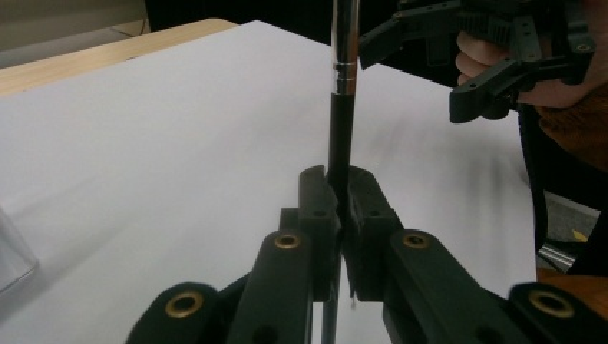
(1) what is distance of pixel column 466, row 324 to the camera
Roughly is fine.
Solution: In camera coordinates, pixel column 466, row 324 has a depth of 48 millimeters.
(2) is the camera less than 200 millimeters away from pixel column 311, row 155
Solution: No.
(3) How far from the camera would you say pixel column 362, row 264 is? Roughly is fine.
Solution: Pixel column 362, row 264 lies at roughly 78 millimeters from the camera.
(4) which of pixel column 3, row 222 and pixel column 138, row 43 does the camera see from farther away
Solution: Measured from the camera, the farther of pixel column 3, row 222 and pixel column 138, row 43 is pixel column 138, row 43.
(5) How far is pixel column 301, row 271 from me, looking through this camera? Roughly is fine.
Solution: Seen from the camera, pixel column 301, row 271 lies at a depth of 61 millimeters.
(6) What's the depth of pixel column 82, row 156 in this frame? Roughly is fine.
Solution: Pixel column 82, row 156 is at a depth of 261 millimeters.
